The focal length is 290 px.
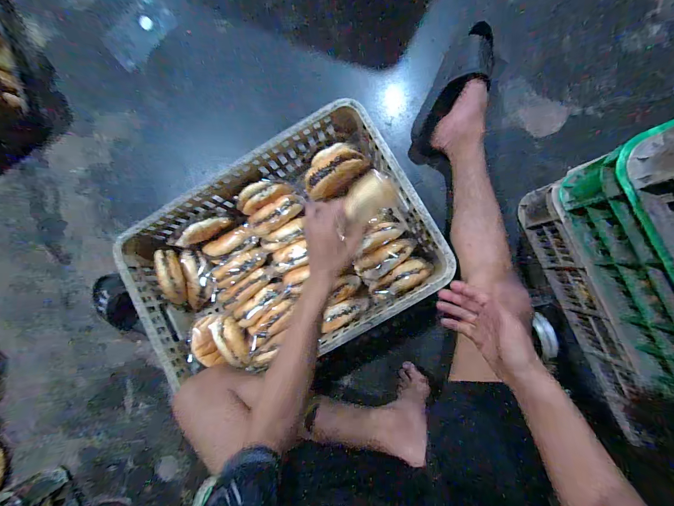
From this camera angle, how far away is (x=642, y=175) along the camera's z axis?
0.368m

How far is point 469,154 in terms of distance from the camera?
58.9cm

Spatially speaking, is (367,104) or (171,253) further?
(367,104)

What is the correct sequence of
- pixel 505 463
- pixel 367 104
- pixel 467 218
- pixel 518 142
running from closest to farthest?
pixel 505 463
pixel 467 218
pixel 518 142
pixel 367 104

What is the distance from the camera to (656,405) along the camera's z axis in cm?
48.9

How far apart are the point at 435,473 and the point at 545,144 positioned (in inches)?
27.74

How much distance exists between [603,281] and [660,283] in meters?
0.100

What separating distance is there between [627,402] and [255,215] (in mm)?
846

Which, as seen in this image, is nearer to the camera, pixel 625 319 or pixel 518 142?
pixel 625 319

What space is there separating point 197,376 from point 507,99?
2.973 feet

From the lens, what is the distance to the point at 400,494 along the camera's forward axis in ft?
1.472

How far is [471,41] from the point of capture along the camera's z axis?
23.31 inches

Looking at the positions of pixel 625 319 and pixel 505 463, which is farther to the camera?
pixel 625 319

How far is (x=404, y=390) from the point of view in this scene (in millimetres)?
516

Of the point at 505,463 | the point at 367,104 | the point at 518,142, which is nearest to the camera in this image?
the point at 505,463

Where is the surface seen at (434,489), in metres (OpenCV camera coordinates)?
(0.149, 0.361, 0.440)

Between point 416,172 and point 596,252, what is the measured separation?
38.7 cm

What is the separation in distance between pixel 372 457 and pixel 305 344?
0.780 feet

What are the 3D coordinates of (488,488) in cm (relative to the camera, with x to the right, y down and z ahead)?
(21.6, 33.4, 40.8)

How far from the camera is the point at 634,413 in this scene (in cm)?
54.4

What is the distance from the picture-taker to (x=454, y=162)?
62.5 centimetres

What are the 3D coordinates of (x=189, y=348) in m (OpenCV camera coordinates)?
(-0.349, 0.226, 0.683)

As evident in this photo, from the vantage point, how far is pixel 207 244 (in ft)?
2.345
